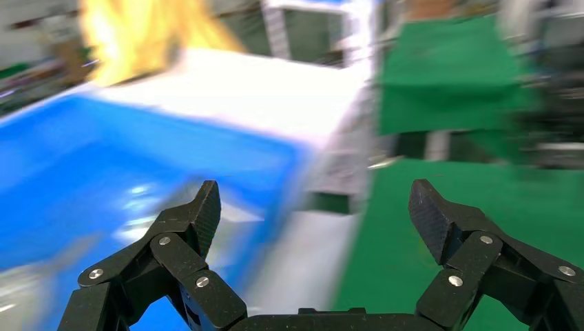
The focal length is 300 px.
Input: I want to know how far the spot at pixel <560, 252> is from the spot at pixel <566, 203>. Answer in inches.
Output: ~5.7 in.
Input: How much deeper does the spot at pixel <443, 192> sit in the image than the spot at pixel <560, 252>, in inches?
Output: ~6.2 in.
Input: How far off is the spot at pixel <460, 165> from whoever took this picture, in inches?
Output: ~29.6 in.
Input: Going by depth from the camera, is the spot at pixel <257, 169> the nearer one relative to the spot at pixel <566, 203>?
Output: Yes.
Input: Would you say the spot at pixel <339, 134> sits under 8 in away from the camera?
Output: No.
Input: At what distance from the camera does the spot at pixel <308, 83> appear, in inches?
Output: ~22.1 in.
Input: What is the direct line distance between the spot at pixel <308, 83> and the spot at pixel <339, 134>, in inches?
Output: ~6.4 in.
